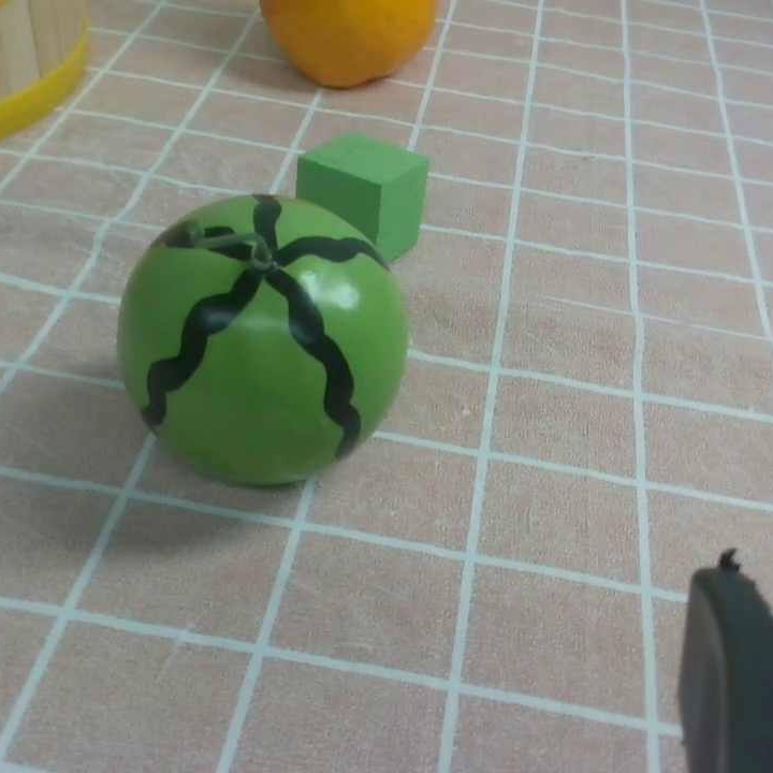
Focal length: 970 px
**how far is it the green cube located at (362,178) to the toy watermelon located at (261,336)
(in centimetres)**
12.3 cm

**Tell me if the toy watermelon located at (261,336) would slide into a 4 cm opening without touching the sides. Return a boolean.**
False

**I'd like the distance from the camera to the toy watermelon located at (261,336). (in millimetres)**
225 mm

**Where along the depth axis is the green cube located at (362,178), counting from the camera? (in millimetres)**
330 mm

